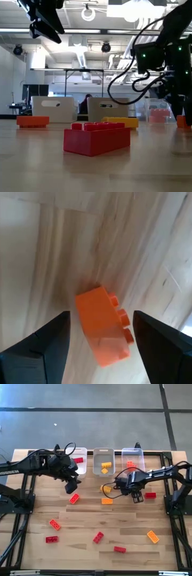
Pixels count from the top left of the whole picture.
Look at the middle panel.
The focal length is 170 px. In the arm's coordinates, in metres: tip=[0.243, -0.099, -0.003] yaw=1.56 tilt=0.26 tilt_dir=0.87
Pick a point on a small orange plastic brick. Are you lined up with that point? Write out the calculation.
Small orange plastic brick: pixel (103, 330)
Spot straight below the gripper: (104, 318)
Offset right in the picture ≈ -0.006 m
Offset up in the picture ≈ 0.007 m (as if seen from straight overhead; perspective puts the point's pixel below the landing spot)
Picture right, in the arm's axes = (cos(yaw), sin(yaw)) = (cos(1.56), sin(1.56)) = (0.011, 1.000)
Picture up, in the arm's axes = (-sin(yaw), cos(yaw)) = (-1.000, 0.011)
Move = offset right · picture right + offset up · picture up = -0.006 · (0.011, 1.000) + 0.007 · (-1.000, 0.011) = (-0.007, -0.006) m
Goal = tip + move = (0.243, -0.099) + (-0.007, -0.006) = (0.236, -0.105) m
Distance to move = √((-0.007)² + (-0.006)²) = 0.009 m
Lined up (within 0.02 m)? 0.009 < 0.02, so yes
